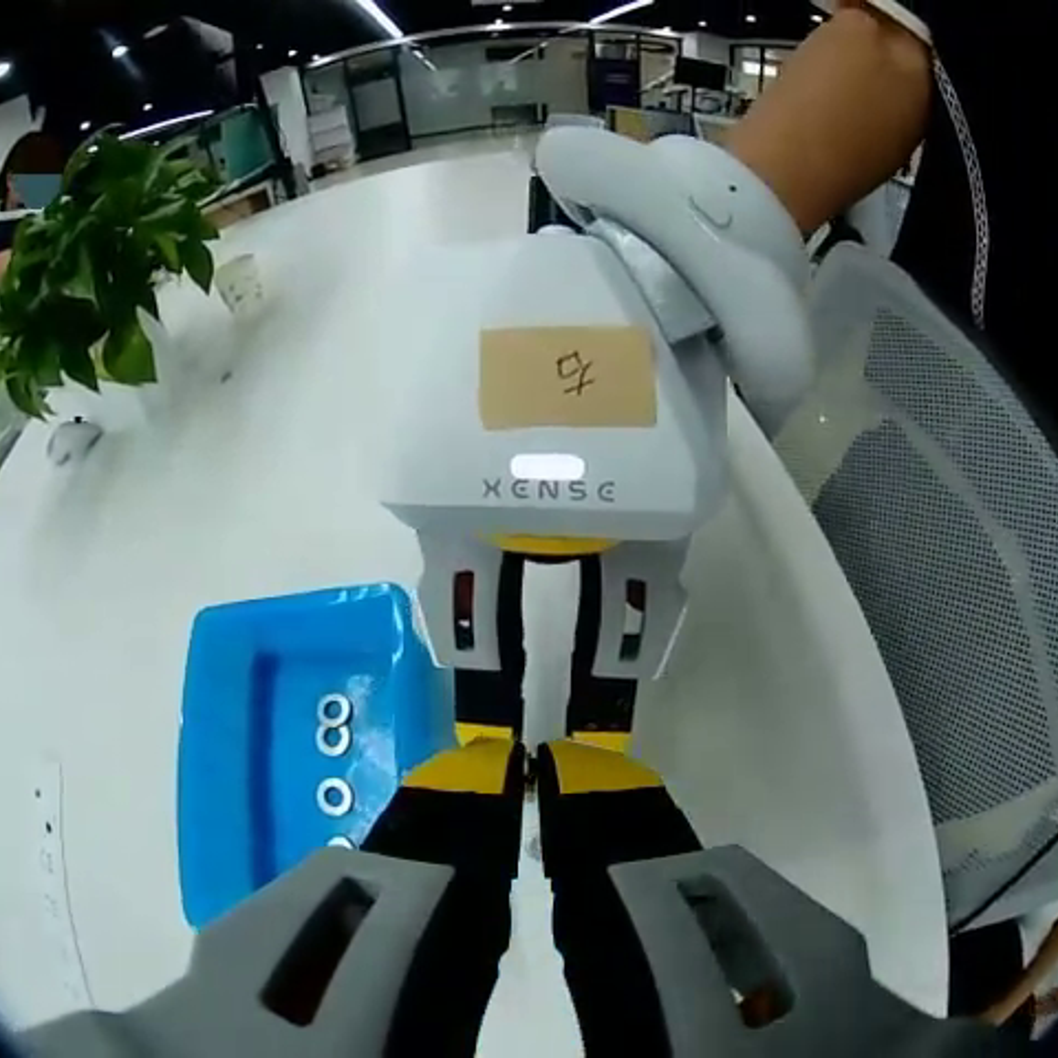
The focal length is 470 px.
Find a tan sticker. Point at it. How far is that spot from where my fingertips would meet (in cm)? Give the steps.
Where the fingertips would meet: at (538, 748), depth ≈ 11.6 cm
Tan sticker: at (545, 375), depth ≈ 6.5 cm
Ahead = object depth - fingertip depth = 6.5 - 11.6 = -5.1 cm
Right of the fingertips ≈ -0.1 cm
Down from the fingertips ≈ -8.1 cm
Straight-line distance = √(ahead² + right² + down²) = √((-5.1)² + (-0.1)² + (-8.1)²) = 9.6 cm
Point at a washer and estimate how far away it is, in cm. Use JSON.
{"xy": [329, 783], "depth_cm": 19.0}
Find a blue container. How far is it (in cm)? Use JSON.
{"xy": [270, 655], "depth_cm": 23.0}
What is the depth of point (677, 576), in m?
0.133
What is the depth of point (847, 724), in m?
0.188
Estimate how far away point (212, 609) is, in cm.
19.6
